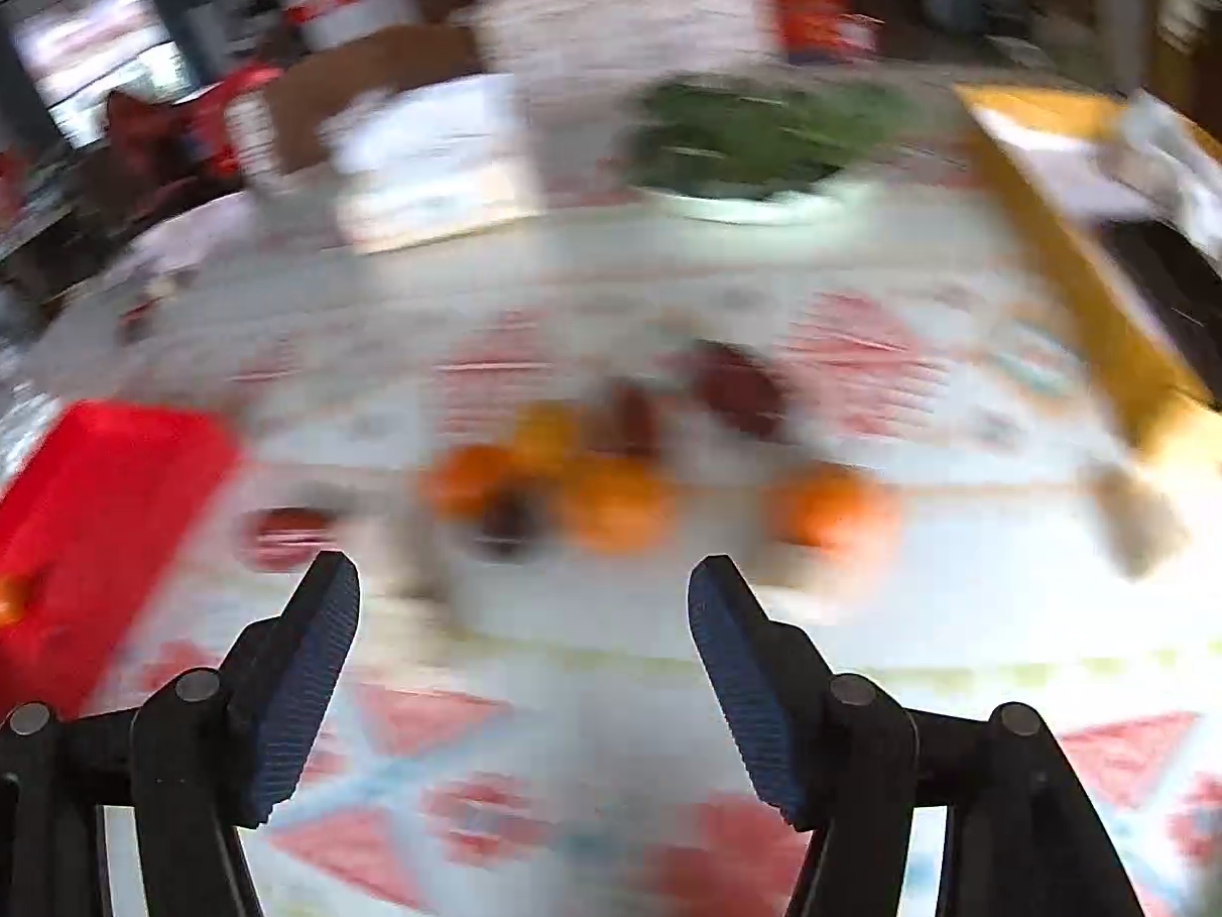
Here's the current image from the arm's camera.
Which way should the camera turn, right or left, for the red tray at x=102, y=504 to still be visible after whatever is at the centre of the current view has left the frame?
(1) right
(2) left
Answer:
(2) left
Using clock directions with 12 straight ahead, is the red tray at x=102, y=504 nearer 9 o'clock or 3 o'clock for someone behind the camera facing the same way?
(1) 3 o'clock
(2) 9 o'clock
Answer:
(2) 9 o'clock
